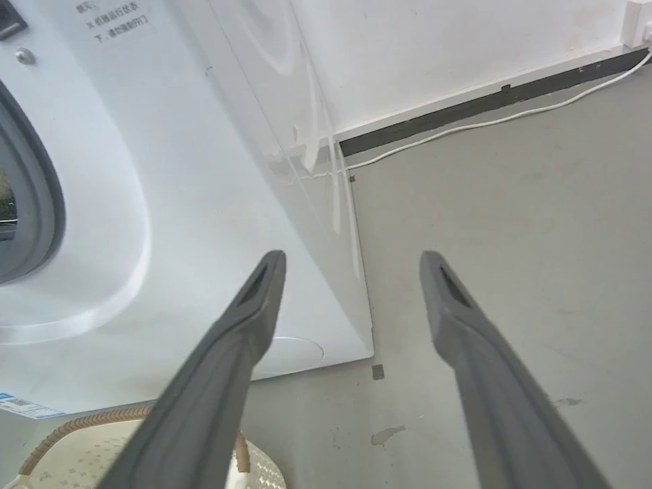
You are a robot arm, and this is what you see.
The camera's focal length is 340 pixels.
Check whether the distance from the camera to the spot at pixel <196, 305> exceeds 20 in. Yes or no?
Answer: No
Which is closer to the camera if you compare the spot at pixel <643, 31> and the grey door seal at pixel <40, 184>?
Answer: The grey door seal at pixel <40, 184>
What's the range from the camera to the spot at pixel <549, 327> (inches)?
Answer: 16.6 in
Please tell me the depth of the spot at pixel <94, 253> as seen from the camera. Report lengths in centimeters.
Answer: 30.5 cm
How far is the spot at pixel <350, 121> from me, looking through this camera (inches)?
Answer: 30.4 in
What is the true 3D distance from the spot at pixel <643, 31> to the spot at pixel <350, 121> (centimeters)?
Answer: 62.9 cm
